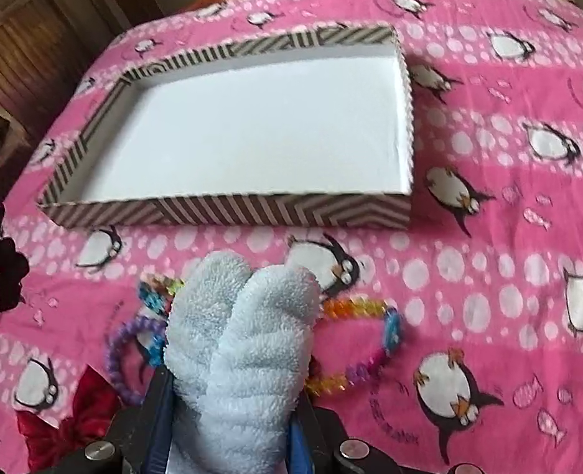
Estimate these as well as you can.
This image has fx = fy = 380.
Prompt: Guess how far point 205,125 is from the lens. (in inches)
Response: Approximately 14.3 in.

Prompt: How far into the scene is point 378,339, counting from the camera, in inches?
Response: Approximately 8.3 in.

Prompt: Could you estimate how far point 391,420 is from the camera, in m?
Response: Approximately 0.183 m.

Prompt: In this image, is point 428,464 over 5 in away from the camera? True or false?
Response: True.

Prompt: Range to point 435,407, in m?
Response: Approximately 0.181 m.

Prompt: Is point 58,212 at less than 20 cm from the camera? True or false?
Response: False.

